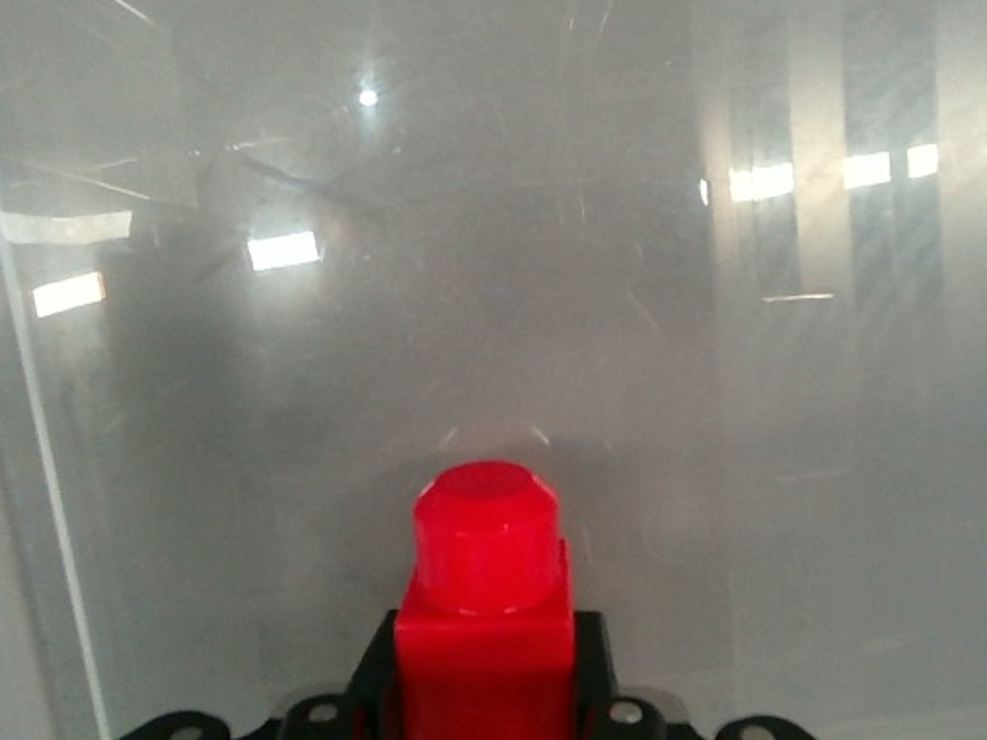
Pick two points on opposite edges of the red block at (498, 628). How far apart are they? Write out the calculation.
Physical span ≈ 3.1 cm
Edge pixels: (396, 628), (573, 628)
Span in pixels = 573 − 396 = 177 px
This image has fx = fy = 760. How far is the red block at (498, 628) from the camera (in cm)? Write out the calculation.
Distance from the camera = focal length × physical span / span in pixels = 760 × 3.1 / 177 = 13.3 cm
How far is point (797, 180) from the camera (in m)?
0.150
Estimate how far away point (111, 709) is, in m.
0.172
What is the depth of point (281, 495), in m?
0.162
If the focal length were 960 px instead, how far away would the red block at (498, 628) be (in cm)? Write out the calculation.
Distance from the camera = focal length × physical span / span in pixels = 960 × 3.1 / 177 = 16.8 cm
